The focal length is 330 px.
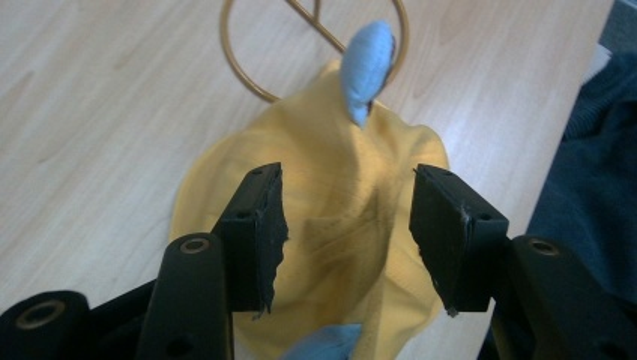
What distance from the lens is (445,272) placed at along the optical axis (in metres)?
0.084

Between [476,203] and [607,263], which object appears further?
[607,263]

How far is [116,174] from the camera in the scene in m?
0.246

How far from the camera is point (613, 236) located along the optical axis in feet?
0.936

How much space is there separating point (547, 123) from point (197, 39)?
12.19 inches

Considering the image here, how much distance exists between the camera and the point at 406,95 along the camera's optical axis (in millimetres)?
277

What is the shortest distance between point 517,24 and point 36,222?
1.413ft

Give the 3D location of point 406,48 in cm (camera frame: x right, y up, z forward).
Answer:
(7.7, 11.6, 28.5)

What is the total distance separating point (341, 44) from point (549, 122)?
193 mm

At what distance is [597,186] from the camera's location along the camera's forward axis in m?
0.305

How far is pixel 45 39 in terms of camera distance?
0.264 meters

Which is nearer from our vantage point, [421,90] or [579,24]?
[421,90]

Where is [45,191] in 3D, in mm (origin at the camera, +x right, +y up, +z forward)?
(-203, -8, 240)

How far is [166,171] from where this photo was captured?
24.9 centimetres

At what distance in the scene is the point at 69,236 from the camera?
23.5 cm

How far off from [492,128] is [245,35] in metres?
0.225

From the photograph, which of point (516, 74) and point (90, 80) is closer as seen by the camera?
point (90, 80)
